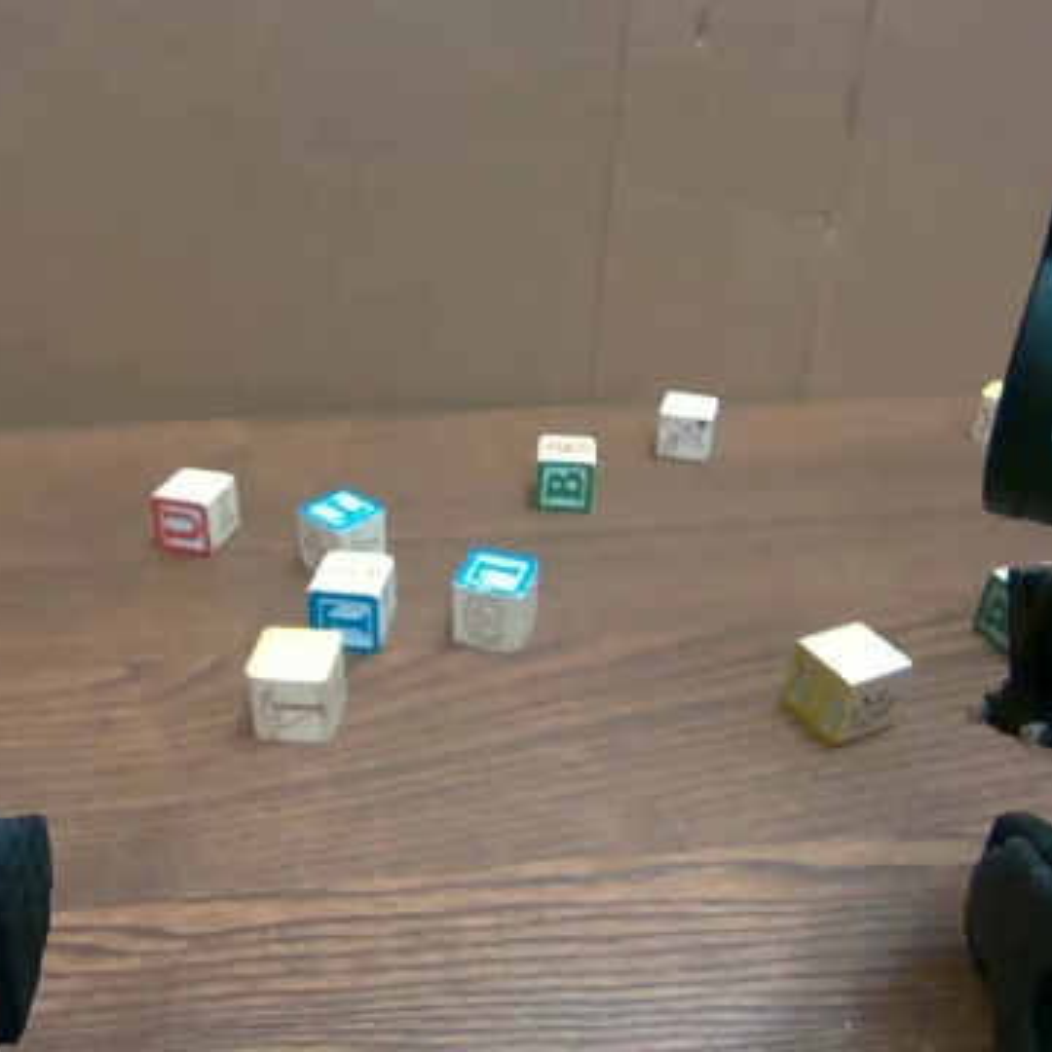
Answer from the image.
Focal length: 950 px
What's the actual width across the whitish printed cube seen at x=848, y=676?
Approximately 0.043 metres
